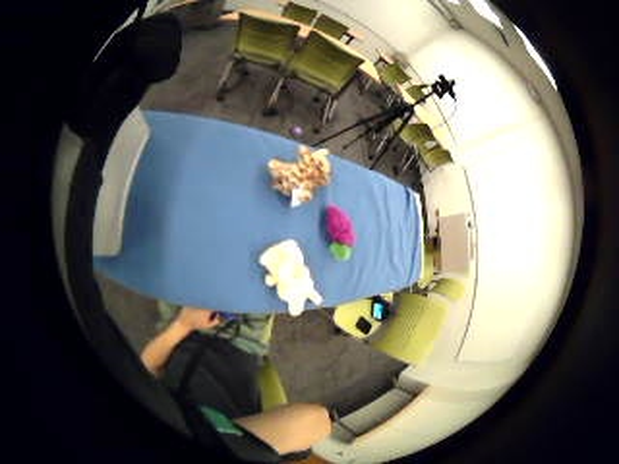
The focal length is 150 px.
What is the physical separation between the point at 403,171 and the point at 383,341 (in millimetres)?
2177

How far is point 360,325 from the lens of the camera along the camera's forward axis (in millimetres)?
825

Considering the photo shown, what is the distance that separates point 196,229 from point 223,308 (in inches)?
7.21

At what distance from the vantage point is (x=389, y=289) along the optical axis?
0.500 meters

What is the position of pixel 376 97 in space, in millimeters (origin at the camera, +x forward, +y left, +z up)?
(2066, -1181, 2406)

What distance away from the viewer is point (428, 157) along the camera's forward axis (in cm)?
173.5

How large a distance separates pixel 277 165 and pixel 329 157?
210mm

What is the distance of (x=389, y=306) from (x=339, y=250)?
2.841 ft

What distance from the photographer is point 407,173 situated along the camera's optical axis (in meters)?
2.029

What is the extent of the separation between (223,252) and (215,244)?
24mm

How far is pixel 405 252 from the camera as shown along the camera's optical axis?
22.38 inches

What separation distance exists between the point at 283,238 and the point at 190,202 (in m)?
0.233

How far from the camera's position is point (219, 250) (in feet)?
0.904

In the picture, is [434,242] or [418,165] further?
[418,165]

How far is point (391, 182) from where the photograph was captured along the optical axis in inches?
22.96

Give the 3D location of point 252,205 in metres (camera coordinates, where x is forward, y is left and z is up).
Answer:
(0.321, 0.143, 0.041)

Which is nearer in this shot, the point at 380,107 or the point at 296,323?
the point at 296,323

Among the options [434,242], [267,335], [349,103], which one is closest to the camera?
[267,335]

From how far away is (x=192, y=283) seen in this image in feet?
0.774

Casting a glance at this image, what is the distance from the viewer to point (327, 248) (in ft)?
1.314

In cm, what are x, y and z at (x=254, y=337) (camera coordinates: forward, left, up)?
(43.2, 22.5, -43.0)

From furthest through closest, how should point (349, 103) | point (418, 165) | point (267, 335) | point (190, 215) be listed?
1. point (418, 165)
2. point (349, 103)
3. point (267, 335)
4. point (190, 215)

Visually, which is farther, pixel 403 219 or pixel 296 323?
pixel 296 323
